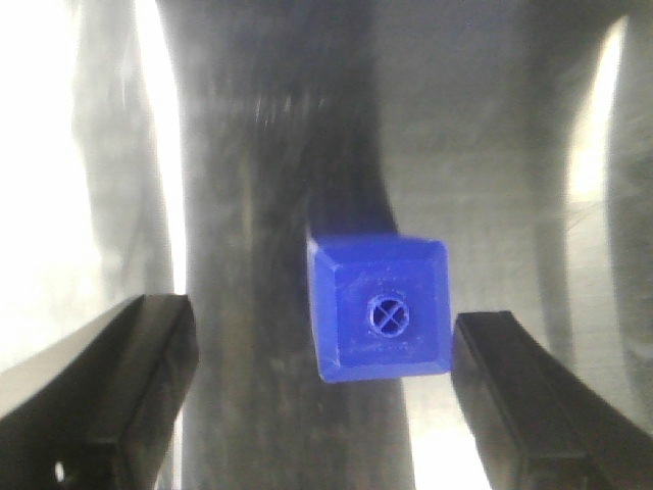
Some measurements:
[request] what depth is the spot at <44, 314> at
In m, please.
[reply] 0.229 m.
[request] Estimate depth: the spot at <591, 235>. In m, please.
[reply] 0.235 m.
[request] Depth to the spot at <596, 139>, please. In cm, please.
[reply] 23.3 cm.
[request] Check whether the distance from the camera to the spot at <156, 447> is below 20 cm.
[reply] Yes.
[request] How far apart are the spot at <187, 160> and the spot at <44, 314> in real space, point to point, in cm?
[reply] 9.4 cm.
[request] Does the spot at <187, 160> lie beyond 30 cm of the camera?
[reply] No.
